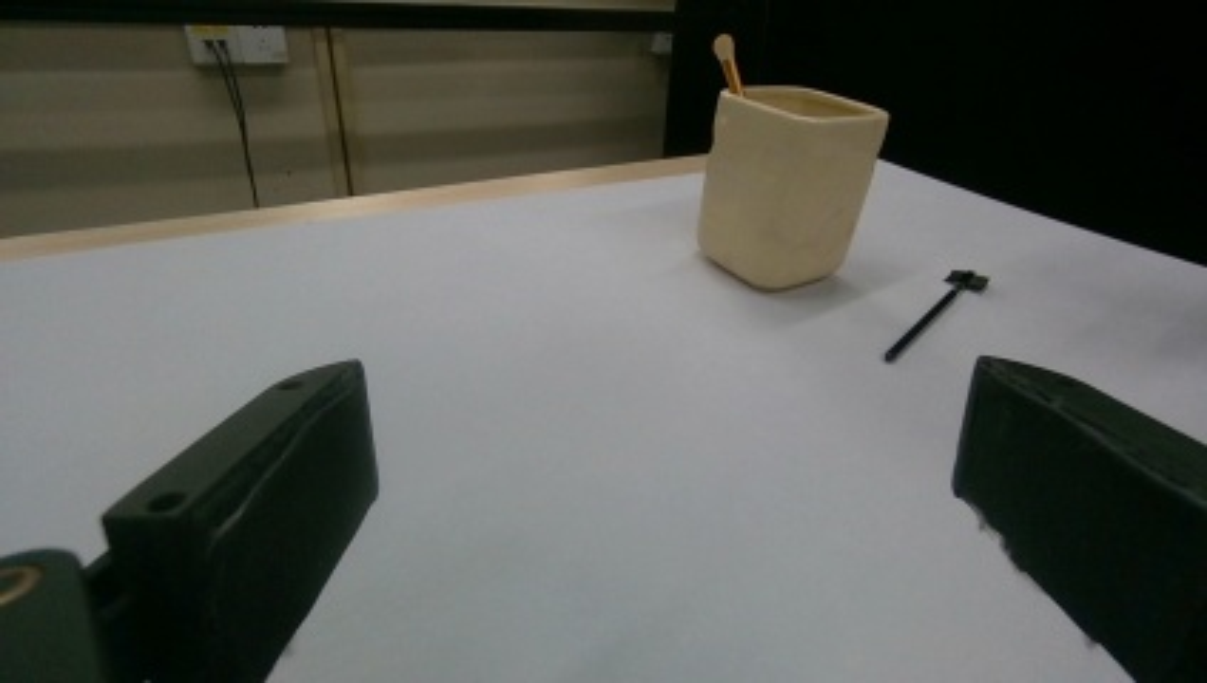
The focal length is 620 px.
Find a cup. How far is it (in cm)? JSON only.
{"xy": [798, 135], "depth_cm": 34.1}
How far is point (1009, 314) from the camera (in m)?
0.401
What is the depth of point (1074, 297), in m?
0.432
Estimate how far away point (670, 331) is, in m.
0.347
